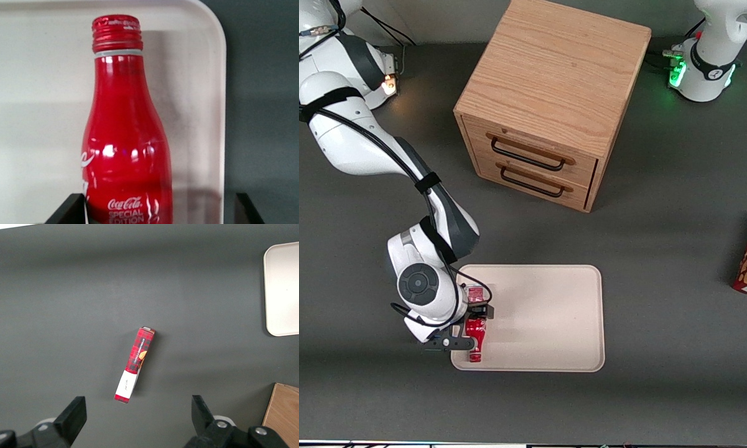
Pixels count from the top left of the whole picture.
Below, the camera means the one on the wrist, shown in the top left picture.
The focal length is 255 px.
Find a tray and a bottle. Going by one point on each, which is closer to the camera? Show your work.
Tray: at (25, 84), depth ≈ 18.1 cm
Bottle: at (126, 150), depth ≈ 12.7 cm
Comparison: 12.7 < 18.1
Answer: bottle
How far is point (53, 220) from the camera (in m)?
0.111
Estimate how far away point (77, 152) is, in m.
0.184
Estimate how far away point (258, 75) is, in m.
0.175
